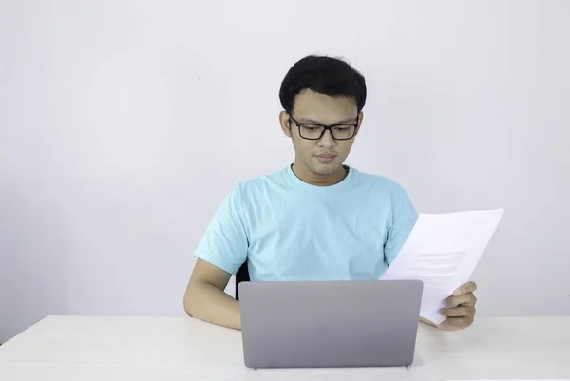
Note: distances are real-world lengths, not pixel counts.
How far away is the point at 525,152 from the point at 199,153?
1.42 m

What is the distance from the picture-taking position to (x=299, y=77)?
5.68ft

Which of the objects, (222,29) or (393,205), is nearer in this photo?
(393,205)

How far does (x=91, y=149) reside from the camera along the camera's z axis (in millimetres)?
2680

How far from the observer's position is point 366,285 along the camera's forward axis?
105 centimetres

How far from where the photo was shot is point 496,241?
2.70 m

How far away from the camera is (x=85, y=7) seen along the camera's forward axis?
2.62 meters

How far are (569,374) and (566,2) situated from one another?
1975mm

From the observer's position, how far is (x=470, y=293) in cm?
132

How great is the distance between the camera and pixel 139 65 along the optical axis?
263 cm

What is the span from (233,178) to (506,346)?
1595 millimetres

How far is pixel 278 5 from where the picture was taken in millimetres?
2600

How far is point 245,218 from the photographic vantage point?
5.78 ft

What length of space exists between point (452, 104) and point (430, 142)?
183 millimetres

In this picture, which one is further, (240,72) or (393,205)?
(240,72)

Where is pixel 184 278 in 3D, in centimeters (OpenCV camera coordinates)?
(-45, 40, 274)

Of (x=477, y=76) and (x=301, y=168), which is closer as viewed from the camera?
(x=301, y=168)

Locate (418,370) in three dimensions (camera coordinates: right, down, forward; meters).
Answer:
(0.25, 0.34, 1.15)

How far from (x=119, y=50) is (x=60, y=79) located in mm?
290

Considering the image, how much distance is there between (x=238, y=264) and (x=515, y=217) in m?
1.48

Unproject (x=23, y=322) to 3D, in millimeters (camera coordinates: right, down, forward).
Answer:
(-1203, 607, 2793)
